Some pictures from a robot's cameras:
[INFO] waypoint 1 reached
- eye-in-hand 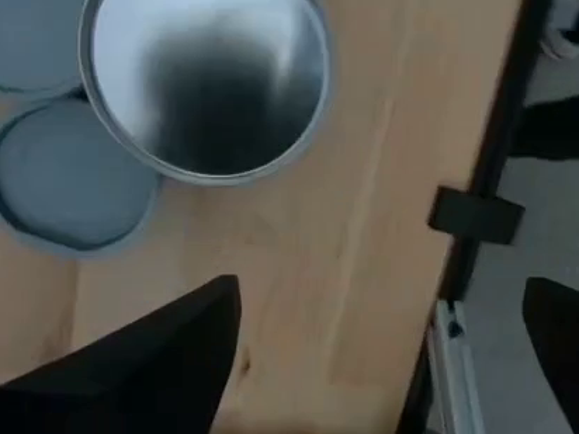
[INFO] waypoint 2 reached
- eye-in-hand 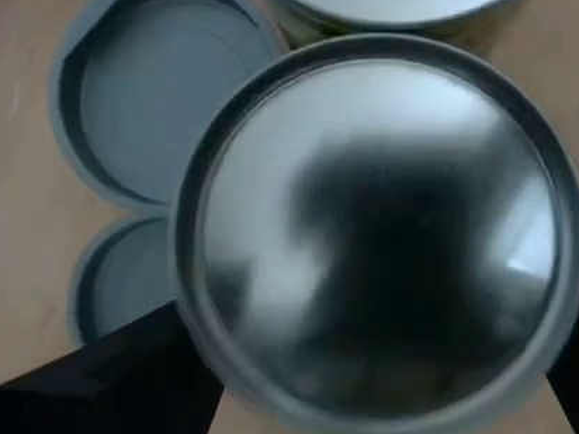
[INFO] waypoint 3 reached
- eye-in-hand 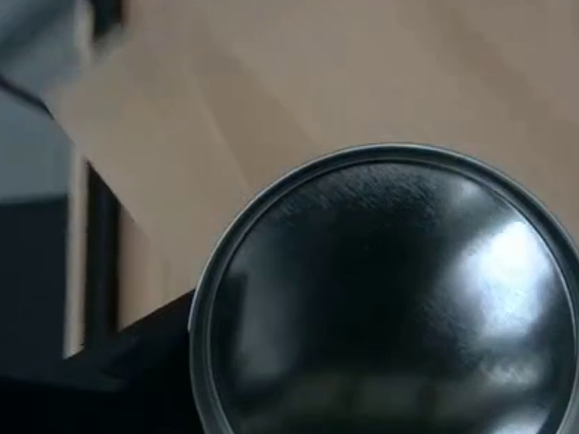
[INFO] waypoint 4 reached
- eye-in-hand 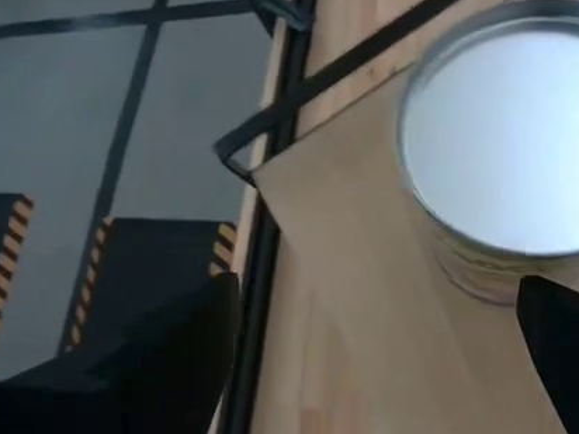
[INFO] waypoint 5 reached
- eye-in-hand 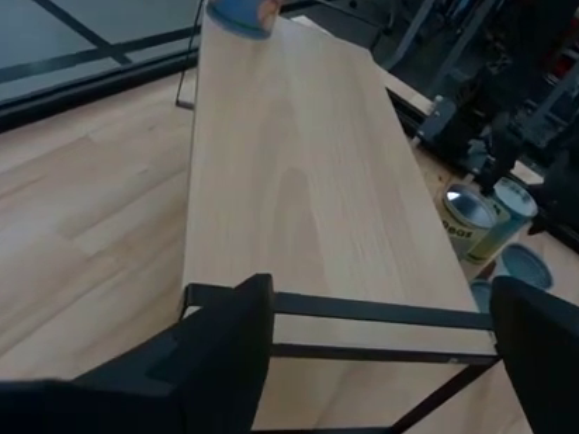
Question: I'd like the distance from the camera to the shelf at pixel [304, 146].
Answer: 14.0 in

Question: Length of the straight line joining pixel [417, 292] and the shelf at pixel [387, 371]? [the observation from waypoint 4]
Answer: 1.4 in

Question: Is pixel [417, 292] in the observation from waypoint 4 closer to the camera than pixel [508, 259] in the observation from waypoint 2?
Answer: No

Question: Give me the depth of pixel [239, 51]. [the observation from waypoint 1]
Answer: 6.0 in

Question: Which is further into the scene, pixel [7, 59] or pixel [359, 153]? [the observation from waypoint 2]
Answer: Pixel [7, 59]

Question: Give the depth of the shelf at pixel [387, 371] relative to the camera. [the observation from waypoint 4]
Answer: 7.3 in

